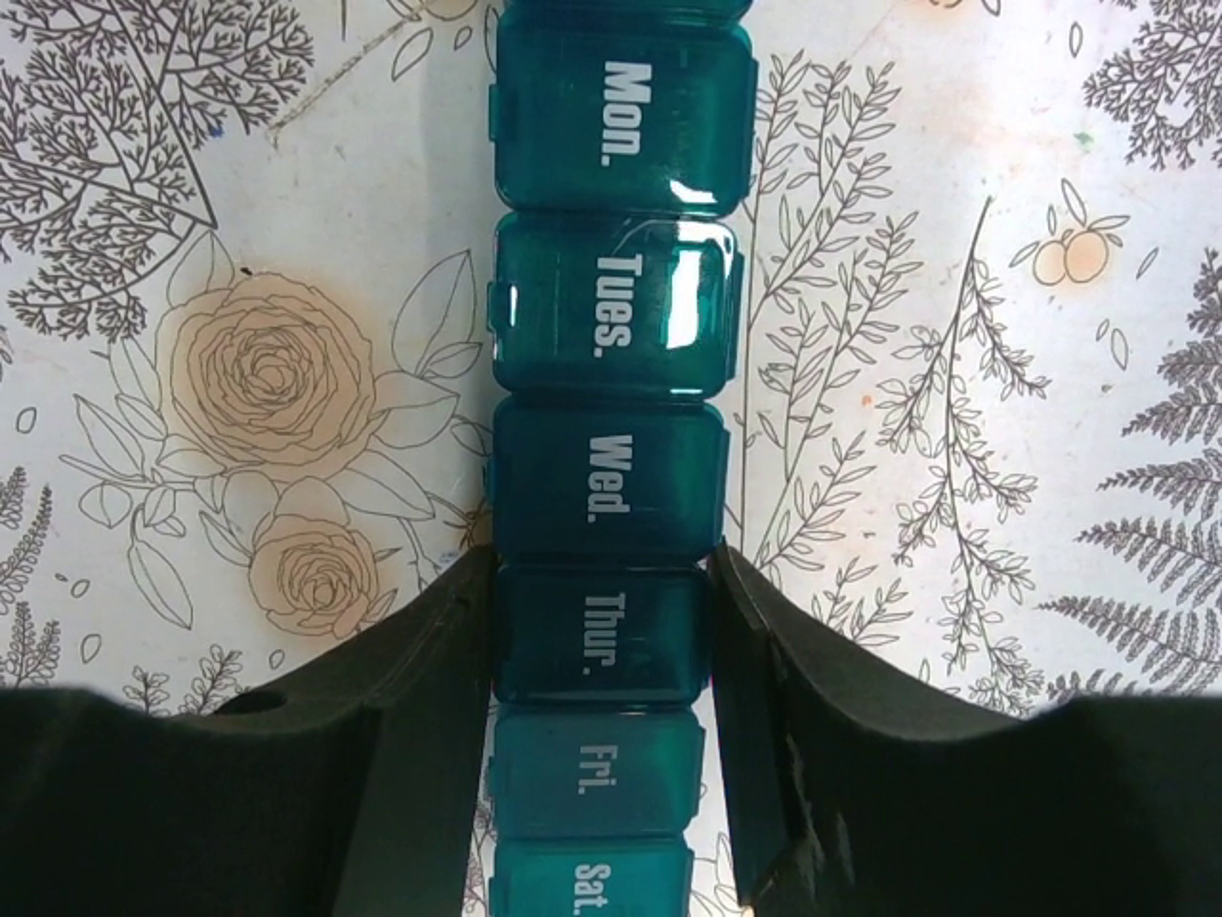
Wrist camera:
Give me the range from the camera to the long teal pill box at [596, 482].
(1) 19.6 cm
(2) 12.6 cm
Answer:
(2) 12.6 cm
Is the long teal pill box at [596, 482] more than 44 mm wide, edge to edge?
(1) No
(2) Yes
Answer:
(1) No
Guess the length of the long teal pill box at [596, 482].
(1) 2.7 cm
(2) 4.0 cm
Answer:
(2) 4.0 cm
